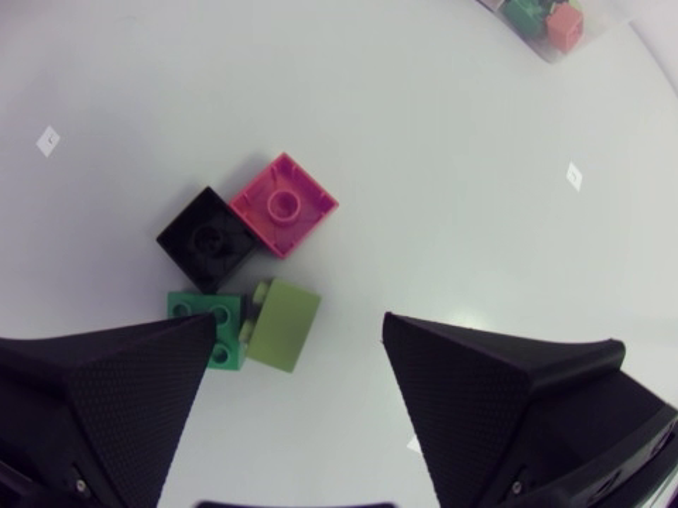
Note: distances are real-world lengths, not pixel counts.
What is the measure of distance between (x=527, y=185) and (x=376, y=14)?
142 millimetres

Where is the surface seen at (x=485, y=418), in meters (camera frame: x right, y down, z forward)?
(0.033, 0.036, 0.059)

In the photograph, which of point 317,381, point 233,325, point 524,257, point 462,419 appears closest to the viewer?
point 462,419

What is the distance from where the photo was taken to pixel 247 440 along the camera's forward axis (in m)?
0.136

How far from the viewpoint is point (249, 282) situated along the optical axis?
14.1 cm

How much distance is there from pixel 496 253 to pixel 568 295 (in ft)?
0.231

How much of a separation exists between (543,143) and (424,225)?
113 mm

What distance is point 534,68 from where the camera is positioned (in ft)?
0.591

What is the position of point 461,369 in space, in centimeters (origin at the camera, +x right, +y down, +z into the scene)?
(3.0, 2.8, 7.0)

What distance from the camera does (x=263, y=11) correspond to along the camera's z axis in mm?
151

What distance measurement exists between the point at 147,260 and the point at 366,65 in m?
0.156

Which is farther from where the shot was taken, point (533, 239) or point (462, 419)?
point (533, 239)

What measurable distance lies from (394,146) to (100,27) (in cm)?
21.8

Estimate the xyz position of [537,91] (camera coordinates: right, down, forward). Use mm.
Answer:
(148, -113, 178)

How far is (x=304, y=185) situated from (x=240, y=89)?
0.070 meters

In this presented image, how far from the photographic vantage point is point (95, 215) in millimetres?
131

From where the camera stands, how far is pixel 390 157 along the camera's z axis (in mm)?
155

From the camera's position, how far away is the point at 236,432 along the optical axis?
0.136 m

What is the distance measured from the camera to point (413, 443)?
0.149 m

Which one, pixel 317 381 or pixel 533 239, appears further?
pixel 533 239

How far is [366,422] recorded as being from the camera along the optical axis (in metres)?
0.146

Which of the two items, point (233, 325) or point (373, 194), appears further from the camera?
point (373, 194)

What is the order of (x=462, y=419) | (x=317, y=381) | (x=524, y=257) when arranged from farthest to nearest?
1. (x=524, y=257)
2. (x=317, y=381)
3. (x=462, y=419)
